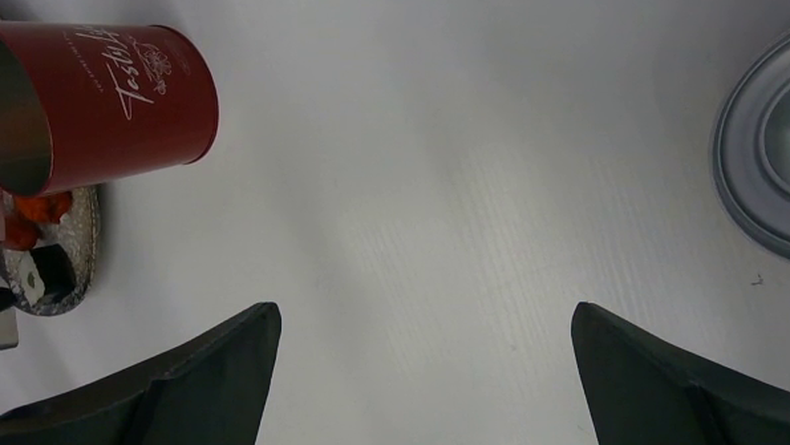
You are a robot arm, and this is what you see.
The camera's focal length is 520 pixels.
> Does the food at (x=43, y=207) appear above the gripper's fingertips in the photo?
Yes.
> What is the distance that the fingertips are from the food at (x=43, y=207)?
Approx. 37.1 centimeters.
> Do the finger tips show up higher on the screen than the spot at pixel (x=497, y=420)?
Yes.
